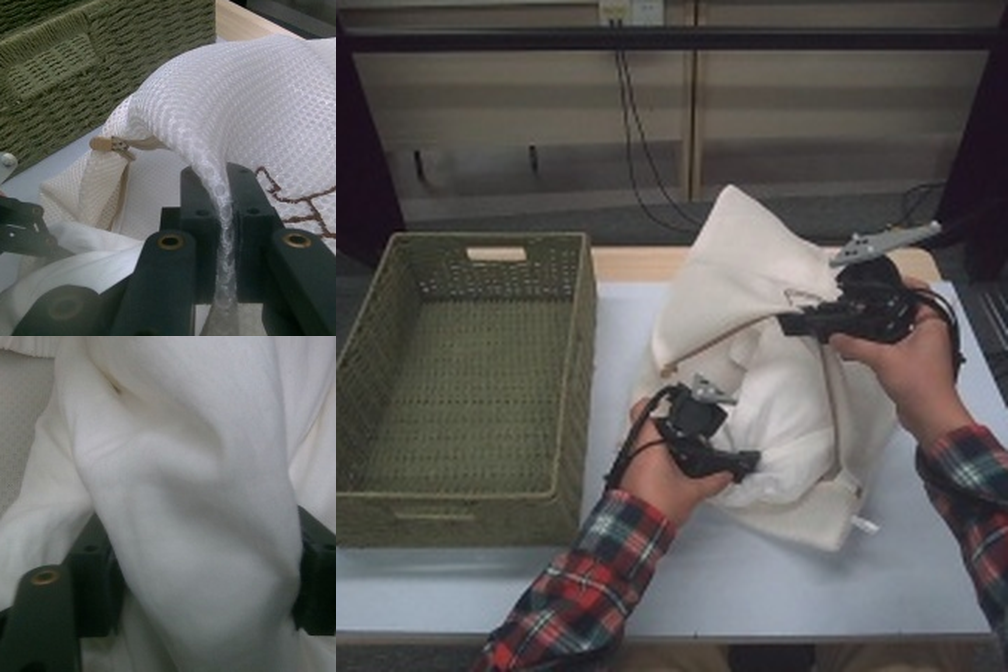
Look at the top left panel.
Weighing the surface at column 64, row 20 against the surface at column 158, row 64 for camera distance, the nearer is the surface at column 64, row 20.
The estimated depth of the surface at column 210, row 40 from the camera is 387 mm.
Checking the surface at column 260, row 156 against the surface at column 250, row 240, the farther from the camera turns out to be the surface at column 260, row 156.
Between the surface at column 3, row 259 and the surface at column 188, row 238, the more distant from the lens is the surface at column 3, row 259.
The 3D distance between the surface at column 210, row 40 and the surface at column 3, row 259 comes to 318 mm.
